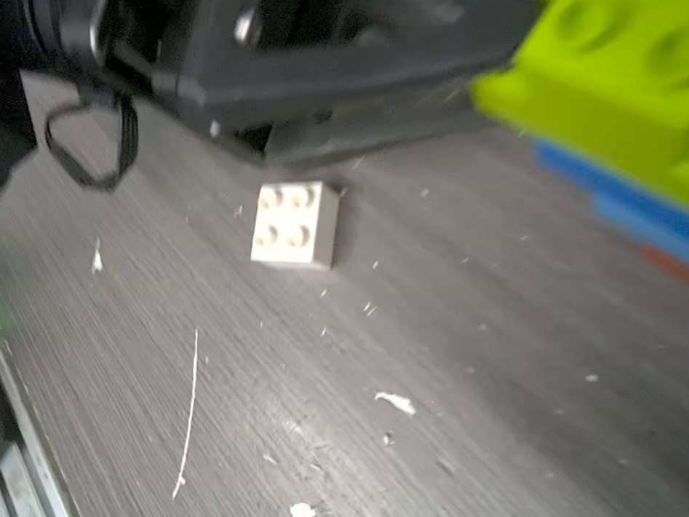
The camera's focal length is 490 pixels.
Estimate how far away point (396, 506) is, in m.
0.18
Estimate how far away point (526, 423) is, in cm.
16.5
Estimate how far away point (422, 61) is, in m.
0.11
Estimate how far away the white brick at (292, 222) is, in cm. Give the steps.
Real size: about 3.7 cm
Edges: (254, 217), (336, 228)
Apparent size = sqrt((336 - 254)^2 + (228 - 217)^2) = 83 px
Depth = focal length * real size / apparent size = 490 * 3.7 / 83 = 21.8 cm
